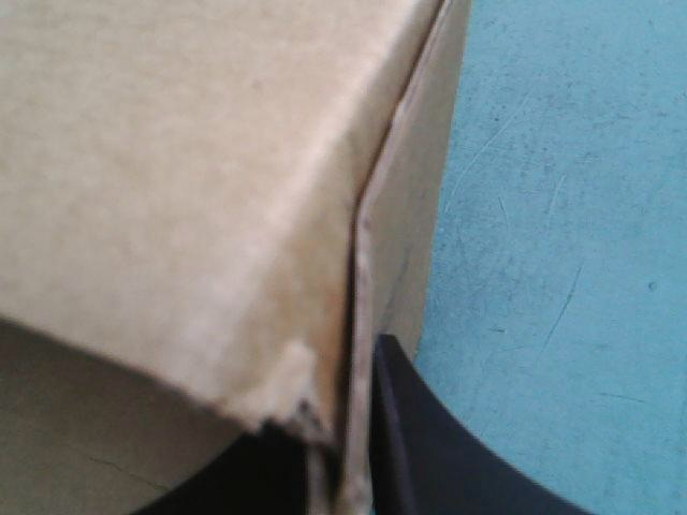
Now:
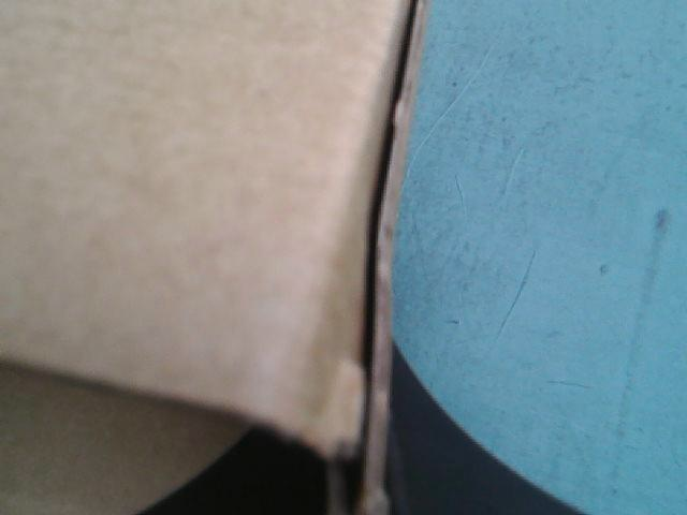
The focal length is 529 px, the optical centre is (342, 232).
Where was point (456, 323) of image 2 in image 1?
[502, 332]
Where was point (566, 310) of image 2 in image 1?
[615, 324]
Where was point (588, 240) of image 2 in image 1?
[634, 258]
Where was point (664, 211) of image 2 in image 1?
out of view
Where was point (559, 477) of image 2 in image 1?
[616, 496]
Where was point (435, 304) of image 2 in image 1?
[480, 312]
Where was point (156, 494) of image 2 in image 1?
[196, 467]
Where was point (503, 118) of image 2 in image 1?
[545, 148]
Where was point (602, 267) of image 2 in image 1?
[651, 284]
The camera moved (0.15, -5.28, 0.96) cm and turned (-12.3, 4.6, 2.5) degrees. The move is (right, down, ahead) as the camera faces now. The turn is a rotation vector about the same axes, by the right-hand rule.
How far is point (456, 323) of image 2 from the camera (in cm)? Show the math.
In image 1: (502, 332)
Lens distortion: small
Without the rotation = (502, 332) rotated by (12.3, -4.6, -2.5) degrees = (456, 211)
Disparity in y = 211 - 323 = -112 px
Pixels from centre = 211 - 232 = -21 px
Depth = (focal length · move down - pixels from centre · move ahead) / disparity = (529 · (-5.28) - (-21) · 0.96) / (-112) = (-2793.12 - (-20.16)) / (-112) = -2772.96 / (-112) = 24.8 cm
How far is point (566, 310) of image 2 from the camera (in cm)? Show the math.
In image 1: (615, 324)
Lens distortion: small
Without the rotation = (615, 324) rotated by (12.3, -4.6, -2.5) degrees = (562, 198)
Disparity in y = 198 - 310 = -112 px
Pixels from centre = 198 - 232 = -34 px
Depth = (focal length · move down - pixels from centre · move ahead) / disparity = (529 · (-5.28) - (-34) · 0.96) / (-112) = (-2793.12 - (-32.64)) / (-112) = -2760.48 / (-112) = 24.6 cm
